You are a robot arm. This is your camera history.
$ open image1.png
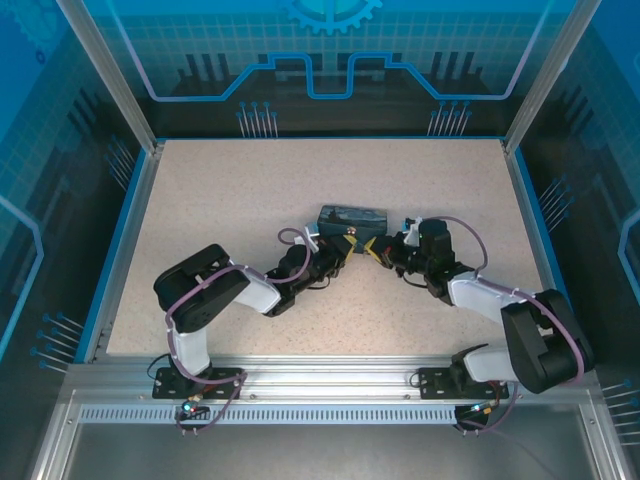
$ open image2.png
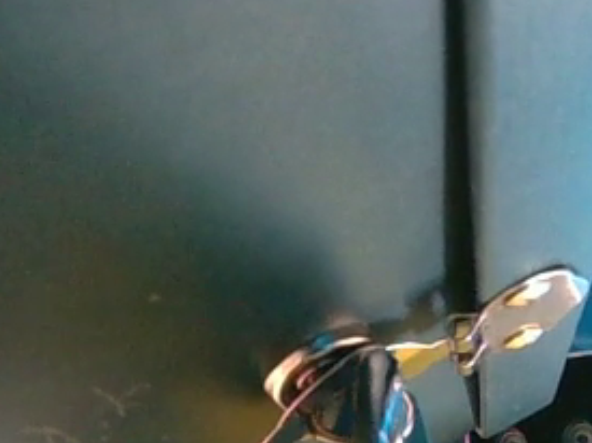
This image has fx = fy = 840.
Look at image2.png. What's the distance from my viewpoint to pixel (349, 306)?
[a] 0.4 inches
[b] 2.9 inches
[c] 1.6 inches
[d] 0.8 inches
[b]
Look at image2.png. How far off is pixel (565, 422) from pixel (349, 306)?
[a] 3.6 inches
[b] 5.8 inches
[b]
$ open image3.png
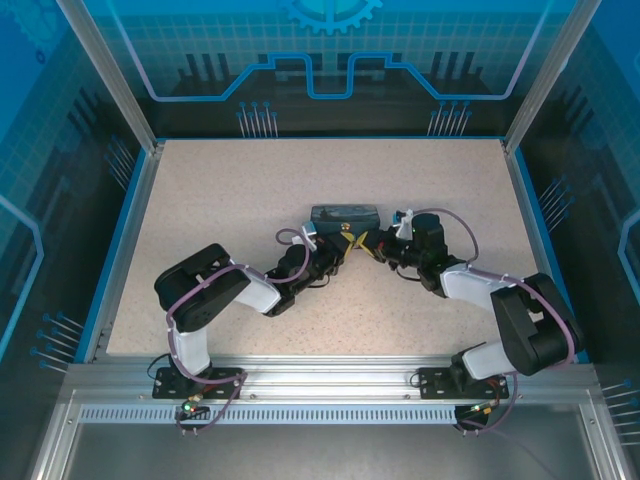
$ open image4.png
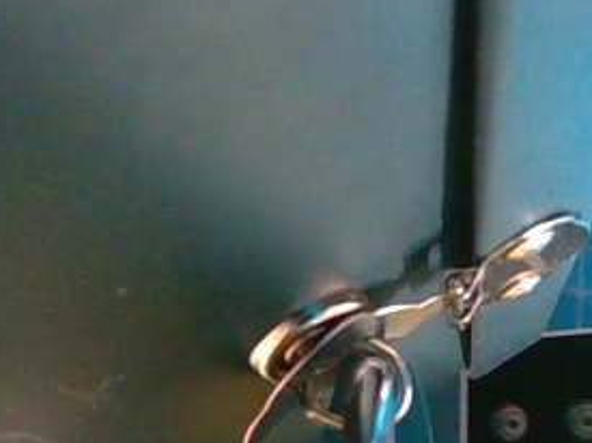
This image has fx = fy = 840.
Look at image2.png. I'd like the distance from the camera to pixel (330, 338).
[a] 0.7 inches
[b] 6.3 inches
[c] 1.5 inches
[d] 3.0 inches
[d]
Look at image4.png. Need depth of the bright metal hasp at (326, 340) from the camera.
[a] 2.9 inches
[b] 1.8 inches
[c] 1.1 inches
[a]
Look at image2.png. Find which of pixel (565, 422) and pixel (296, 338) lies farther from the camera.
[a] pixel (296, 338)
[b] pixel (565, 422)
[b]
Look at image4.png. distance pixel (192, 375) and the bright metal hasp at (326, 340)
0.5 inches
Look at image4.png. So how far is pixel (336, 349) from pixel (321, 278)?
0.4 inches
